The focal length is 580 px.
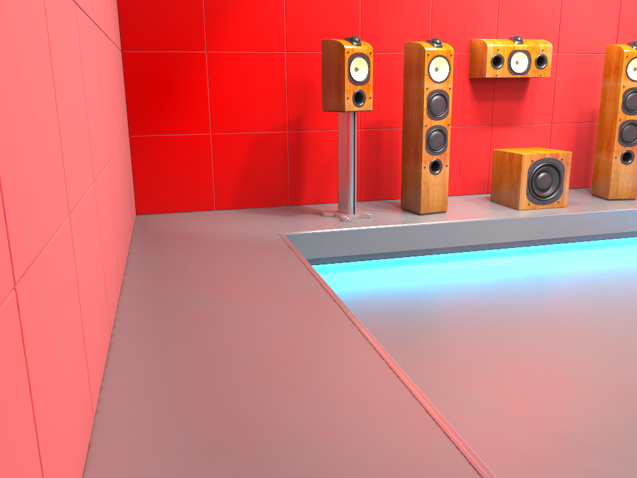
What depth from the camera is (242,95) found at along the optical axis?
373 centimetres

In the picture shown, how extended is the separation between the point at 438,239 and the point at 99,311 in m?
2.24

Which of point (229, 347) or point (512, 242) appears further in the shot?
point (512, 242)

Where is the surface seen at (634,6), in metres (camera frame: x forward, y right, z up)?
(4.28, 2.32, 1.71)

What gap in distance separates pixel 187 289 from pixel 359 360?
0.90 m

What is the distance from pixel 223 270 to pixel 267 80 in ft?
5.45

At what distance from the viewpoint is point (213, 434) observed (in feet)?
4.37

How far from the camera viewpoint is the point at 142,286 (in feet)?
7.74

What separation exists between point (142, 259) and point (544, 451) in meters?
1.89

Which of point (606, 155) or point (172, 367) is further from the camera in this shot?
point (606, 155)

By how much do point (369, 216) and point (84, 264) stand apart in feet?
7.63

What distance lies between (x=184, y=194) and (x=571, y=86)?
2909 mm

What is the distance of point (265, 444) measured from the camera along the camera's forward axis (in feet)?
4.23

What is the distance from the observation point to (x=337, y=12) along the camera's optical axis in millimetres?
3754

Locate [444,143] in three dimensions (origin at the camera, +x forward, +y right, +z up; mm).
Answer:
(3578, 770, 586)

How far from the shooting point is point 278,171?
3.90m

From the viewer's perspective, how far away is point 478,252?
12.1 ft

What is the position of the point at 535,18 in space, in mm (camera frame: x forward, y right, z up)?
(4109, 1528, 1558)

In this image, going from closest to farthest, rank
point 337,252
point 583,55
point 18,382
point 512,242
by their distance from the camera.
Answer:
point 18,382 → point 337,252 → point 512,242 → point 583,55

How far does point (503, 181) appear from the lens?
12.7 feet

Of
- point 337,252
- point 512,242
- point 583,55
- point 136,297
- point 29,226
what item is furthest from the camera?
point 583,55

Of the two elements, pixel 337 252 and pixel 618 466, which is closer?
pixel 618 466

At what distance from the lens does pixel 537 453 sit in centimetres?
166
